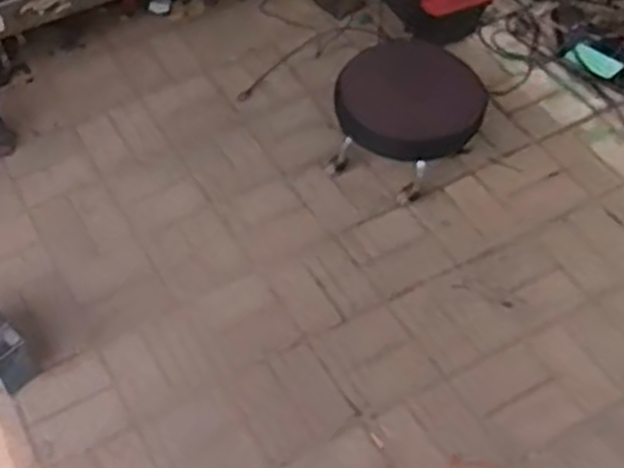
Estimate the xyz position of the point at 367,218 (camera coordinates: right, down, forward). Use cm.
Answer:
(11.1, -3.5, 178.5)

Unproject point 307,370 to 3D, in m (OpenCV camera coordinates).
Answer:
(-0.019, 0.275, 1.572)

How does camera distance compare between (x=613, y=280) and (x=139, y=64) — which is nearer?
(x=613, y=280)

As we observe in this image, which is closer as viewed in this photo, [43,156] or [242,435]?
[242,435]

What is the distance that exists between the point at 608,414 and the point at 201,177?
970 mm

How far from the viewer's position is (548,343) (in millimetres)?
1700

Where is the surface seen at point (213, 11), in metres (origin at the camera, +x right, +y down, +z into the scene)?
(-0.282, -0.621, 2.116)

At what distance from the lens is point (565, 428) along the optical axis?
5.215ft

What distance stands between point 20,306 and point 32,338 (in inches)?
3.33

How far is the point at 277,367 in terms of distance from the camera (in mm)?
1563

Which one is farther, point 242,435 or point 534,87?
point 534,87

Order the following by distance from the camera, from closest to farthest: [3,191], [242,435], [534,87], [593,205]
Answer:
[242,435] < [3,191] < [593,205] < [534,87]

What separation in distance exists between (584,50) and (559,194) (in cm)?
47.1

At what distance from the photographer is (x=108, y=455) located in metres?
1.405

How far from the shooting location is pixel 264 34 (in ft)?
6.776

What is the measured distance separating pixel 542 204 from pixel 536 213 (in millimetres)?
30

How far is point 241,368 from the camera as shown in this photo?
1.547 meters

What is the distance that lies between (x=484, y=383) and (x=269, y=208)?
0.582 m

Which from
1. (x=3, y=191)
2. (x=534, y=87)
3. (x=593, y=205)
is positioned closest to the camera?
(x=3, y=191)

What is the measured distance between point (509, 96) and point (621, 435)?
862 mm

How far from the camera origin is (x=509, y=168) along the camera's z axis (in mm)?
1909

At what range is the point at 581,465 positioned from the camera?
1554 millimetres

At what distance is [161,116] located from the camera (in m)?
1.910
